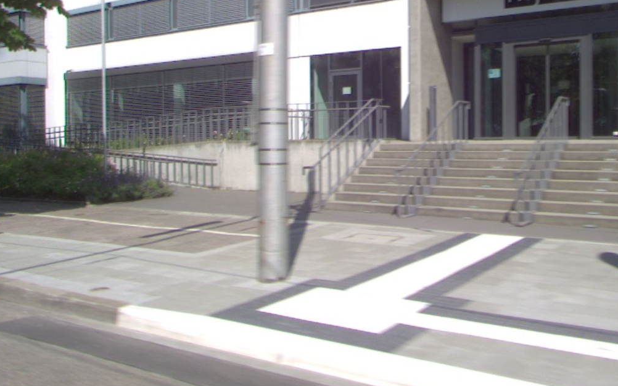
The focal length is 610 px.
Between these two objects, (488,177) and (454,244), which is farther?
(488,177)

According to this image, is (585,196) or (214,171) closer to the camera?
(585,196)

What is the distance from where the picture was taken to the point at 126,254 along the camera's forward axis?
27.1ft

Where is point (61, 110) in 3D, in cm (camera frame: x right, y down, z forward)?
(-1146, -374, 2935)

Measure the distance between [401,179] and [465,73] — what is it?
28.6 ft

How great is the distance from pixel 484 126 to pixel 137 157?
1075cm

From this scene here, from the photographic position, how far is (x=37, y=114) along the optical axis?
28855 mm

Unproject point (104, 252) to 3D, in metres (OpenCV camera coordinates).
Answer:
(-2.69, 0.74, 8.47)

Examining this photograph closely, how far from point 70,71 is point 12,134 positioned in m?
3.76

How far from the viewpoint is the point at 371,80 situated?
78.0ft

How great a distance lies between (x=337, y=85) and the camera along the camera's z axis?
21.9m

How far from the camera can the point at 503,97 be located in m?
14.7

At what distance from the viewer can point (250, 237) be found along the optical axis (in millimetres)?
9213

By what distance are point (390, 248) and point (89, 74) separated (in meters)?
23.2

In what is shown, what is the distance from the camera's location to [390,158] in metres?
13.1

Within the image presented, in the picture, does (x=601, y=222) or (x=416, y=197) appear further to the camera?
(x=416, y=197)

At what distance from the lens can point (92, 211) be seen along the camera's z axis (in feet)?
42.7

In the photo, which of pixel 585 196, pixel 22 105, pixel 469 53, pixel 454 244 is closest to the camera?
pixel 454 244

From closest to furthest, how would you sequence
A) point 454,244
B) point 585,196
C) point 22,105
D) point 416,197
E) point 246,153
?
point 454,244, point 585,196, point 416,197, point 246,153, point 22,105

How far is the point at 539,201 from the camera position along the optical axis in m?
9.88

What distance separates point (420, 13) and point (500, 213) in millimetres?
6817

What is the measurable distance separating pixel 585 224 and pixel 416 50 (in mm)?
7289

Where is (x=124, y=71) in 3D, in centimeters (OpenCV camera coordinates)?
(-771, -493, 2604)
